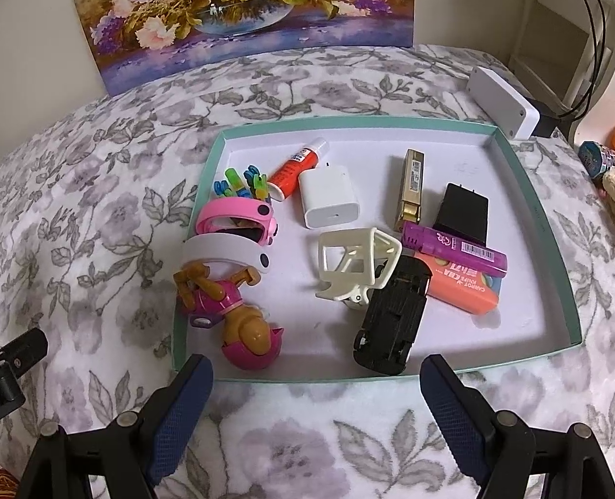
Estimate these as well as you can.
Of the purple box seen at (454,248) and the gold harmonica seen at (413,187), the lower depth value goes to the purple box.
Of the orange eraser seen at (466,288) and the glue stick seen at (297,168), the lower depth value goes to the orange eraser.
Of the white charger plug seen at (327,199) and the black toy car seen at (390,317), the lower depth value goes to the black toy car.
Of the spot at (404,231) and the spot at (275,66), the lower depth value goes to the spot at (404,231).
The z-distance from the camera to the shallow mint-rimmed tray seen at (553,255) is 18.2 cm.
